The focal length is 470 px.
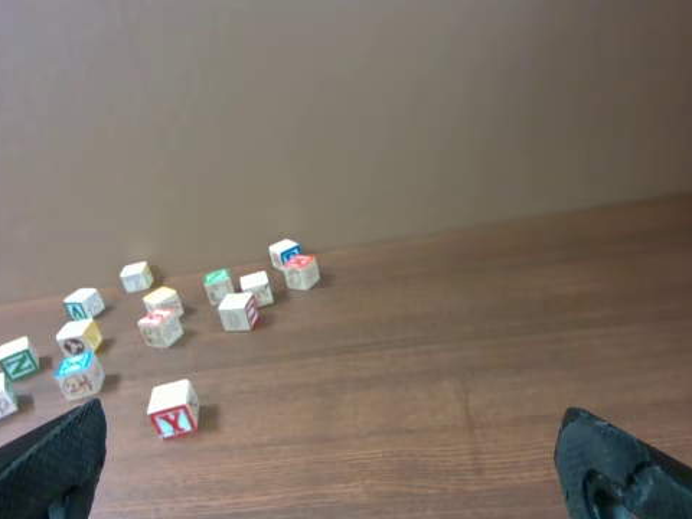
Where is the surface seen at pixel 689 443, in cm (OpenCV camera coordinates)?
(21.0, 11.2, 29.0)

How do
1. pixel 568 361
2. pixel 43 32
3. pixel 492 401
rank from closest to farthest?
pixel 492 401 < pixel 568 361 < pixel 43 32

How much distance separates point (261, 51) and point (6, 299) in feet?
1.720

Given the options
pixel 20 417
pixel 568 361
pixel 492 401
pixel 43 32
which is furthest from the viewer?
pixel 43 32

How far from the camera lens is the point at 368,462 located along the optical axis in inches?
12.49

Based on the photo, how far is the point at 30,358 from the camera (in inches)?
19.14

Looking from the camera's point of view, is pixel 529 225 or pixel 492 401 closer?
pixel 492 401

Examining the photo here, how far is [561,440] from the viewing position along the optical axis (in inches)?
3.74

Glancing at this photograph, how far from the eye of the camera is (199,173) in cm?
59.7

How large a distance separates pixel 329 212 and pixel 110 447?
37.1 centimetres

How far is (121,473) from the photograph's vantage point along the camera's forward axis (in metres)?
0.343

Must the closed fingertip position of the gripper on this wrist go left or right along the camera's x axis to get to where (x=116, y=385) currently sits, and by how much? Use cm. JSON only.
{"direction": "left", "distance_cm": 21.9}

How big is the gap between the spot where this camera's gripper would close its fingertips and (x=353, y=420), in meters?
0.273

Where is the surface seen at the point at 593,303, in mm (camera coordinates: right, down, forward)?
(226, 40, 434)

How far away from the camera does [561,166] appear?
59.7cm

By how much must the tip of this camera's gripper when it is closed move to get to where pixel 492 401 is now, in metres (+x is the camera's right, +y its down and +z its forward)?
(0.111, 0.070, 0.253)

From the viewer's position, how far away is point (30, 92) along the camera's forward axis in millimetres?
548

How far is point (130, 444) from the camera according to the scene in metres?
0.369

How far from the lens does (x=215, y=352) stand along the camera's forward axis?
465mm

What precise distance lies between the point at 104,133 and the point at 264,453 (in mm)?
450

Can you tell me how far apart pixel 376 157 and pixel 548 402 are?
358 mm

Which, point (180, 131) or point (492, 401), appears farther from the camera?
point (180, 131)

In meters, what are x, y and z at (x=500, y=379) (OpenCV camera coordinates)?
(0.120, 0.093, 0.366)

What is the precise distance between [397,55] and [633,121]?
0.300 meters

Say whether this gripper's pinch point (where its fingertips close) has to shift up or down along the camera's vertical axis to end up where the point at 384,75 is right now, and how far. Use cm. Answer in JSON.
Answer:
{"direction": "up", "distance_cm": 25.0}

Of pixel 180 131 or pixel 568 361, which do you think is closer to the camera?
pixel 568 361

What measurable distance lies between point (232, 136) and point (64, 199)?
0.249 m
